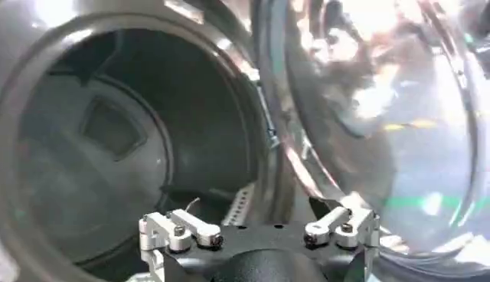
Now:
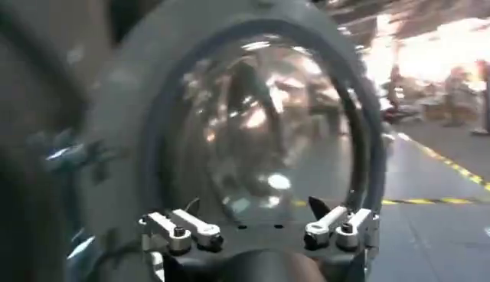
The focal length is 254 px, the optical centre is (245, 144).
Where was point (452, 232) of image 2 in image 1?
out of view
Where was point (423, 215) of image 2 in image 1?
out of view
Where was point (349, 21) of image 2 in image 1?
out of view
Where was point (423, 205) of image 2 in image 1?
out of view
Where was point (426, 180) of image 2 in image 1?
out of view
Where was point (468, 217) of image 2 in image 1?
out of view
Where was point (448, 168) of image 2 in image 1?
out of view
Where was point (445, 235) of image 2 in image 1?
out of view
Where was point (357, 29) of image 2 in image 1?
out of view
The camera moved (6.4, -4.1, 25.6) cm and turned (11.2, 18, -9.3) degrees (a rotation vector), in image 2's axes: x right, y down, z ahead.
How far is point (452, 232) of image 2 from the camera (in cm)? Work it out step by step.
Same point in image 1: out of view, so can't triangulate
Depth ≈ 114.7 cm
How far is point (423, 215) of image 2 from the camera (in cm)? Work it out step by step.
Same point in image 1: out of view, so can't triangulate
Depth ≈ 134.9 cm
